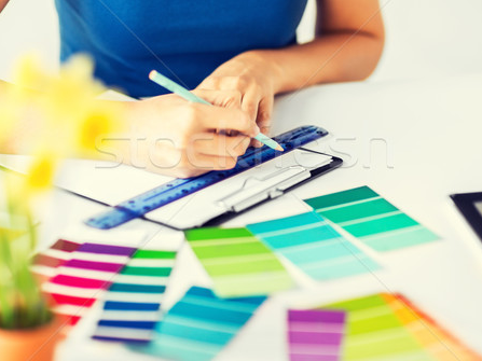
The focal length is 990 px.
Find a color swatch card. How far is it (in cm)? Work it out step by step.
Location: (371, 219)
Edges: (306, 199), (438, 238)
Apparent size = √((438 − 306)² + (238 − 199)²) = 138 px
Actual size ≈ 13.6 cm
Distance = focal length × actual size / apparent size = 990 × 13.6 / 138 = 97.6 cm
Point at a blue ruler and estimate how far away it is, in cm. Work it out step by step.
Location: (203, 180)
Edges: (91, 225), (326, 130)
Apparent size = √((326 − 91)² + (225 − 130)²) = 253 px
Actual size ≈ 26.0 cm
Distance = focal length × actual size / apparent size = 990 × 26.0 / 253 = 101.7 cm
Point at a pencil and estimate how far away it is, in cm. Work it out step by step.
Location: (200, 100)
Edges: (150, 72), (283, 150)
Apparent size = √((283 − 150)² + (150 − 72)²) = 154 px
Actual size ≈ 16.1 cm
Distance = focal length × actual size / apparent size = 990 × 16.1 / 154 = 103.5 cm
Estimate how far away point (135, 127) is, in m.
1.073
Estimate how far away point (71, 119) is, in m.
0.663
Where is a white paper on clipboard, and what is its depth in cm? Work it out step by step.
Location: (241, 190)
Edges: (150, 220), (329, 155)
Apparent size = √((329 − 150)² + (220 − 155)²) = 190 px
Actual size ≈ 19.6 cm
Distance = focal length × actual size / apparent size = 990 × 19.6 / 190 = 102.1 cm
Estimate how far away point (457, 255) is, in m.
0.927
